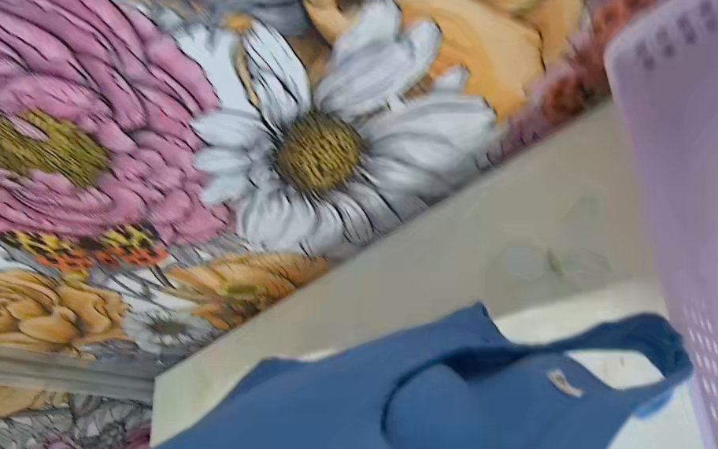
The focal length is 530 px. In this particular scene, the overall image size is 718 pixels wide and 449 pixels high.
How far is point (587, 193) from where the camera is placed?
0.434m

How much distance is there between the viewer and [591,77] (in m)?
0.453

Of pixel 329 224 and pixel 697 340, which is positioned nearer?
pixel 697 340

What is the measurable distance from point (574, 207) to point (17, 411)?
34.00 inches

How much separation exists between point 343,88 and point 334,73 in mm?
15

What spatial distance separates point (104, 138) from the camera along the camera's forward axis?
52.0 centimetres

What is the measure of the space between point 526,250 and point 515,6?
0.607ft

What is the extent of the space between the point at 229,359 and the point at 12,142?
0.388 metres

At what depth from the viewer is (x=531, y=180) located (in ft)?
1.599

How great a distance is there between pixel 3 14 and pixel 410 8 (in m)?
0.264

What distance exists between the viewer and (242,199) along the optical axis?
1.943 ft

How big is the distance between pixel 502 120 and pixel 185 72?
263mm

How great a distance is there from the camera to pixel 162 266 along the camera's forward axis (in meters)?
0.699

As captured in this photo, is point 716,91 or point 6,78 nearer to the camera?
point 716,91

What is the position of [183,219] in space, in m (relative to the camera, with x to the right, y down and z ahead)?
(-0.178, 0.001, 0.620)

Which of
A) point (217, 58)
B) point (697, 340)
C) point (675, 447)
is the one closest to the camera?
point (697, 340)

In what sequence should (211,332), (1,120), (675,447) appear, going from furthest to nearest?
(211,332) > (1,120) > (675,447)

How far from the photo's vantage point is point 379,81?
18.22 inches

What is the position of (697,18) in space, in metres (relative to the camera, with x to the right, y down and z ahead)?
(0.226, -0.129, 0.340)

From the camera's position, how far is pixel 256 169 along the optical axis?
551 millimetres

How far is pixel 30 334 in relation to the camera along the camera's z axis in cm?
85.0

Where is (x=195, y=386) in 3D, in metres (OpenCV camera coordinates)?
(-0.245, 0.240, 0.862)

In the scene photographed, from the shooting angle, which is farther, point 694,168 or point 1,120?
point 1,120
